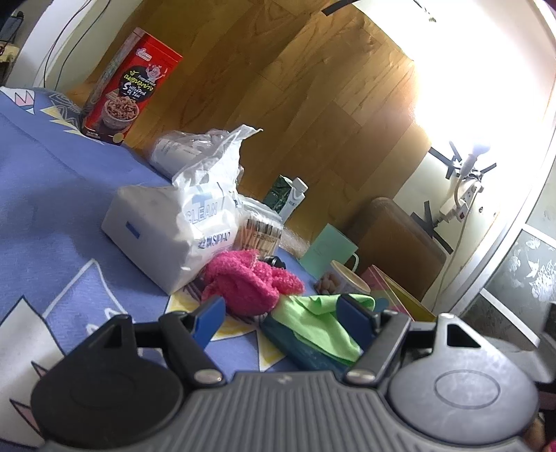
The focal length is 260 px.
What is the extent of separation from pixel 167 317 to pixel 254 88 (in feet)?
1.62

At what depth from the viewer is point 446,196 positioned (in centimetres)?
61.2

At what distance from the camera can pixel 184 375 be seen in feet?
0.20

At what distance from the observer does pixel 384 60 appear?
455 mm

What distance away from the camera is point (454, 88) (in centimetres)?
49.7

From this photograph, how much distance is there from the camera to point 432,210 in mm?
624

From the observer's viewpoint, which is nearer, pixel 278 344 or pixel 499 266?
pixel 278 344

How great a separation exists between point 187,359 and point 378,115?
590mm

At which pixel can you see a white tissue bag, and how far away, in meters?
(173, 225), 0.169 meters

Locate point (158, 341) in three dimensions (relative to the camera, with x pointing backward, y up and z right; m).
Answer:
(-0.086, -0.040, -0.049)

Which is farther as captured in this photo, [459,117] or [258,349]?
[459,117]

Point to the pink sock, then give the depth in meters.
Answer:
[250, 282], 0.205 meters

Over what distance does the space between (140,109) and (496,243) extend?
1.04 metres

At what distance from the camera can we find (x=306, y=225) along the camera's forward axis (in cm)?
58.8

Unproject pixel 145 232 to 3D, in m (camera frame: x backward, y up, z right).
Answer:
(-0.171, 0.004, -0.103)

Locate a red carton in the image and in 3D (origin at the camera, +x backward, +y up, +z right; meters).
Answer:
(129, 90), at (-0.301, 0.229, -0.242)

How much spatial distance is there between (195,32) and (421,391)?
0.60 m

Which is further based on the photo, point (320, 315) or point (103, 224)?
point (320, 315)

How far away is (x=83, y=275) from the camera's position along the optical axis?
128 millimetres

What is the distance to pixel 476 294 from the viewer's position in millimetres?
673
